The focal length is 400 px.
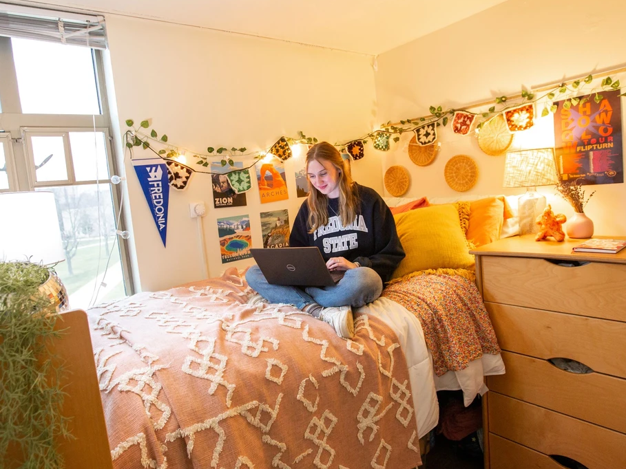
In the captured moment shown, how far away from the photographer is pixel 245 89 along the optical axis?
2573 millimetres

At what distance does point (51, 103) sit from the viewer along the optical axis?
2100 mm

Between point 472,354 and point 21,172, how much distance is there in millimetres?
2316

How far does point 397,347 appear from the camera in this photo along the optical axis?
145 cm

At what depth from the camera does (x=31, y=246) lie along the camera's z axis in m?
1.59

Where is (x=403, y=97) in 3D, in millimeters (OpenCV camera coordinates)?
(684, -1040, 3012)

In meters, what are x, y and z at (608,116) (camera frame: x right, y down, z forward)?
(1.50, -0.60, 2.05)

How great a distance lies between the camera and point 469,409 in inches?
73.0

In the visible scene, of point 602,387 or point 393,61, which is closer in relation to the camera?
point 602,387

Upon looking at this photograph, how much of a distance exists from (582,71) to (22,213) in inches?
109

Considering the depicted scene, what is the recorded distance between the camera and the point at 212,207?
246 centimetres

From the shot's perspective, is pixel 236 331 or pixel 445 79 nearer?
pixel 236 331

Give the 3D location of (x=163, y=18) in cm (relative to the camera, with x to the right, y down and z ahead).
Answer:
(-85, -123, 221)

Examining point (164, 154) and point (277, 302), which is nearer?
point (277, 302)

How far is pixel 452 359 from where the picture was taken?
156 cm

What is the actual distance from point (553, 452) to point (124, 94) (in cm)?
260

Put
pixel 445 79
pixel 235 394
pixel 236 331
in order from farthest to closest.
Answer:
pixel 445 79 > pixel 236 331 > pixel 235 394

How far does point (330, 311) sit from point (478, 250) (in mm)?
725

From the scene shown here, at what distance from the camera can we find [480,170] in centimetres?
258

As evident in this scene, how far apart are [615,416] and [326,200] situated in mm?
1434

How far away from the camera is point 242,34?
100 inches

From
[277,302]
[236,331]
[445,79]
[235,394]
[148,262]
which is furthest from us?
[445,79]

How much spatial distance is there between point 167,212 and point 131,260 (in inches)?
14.0
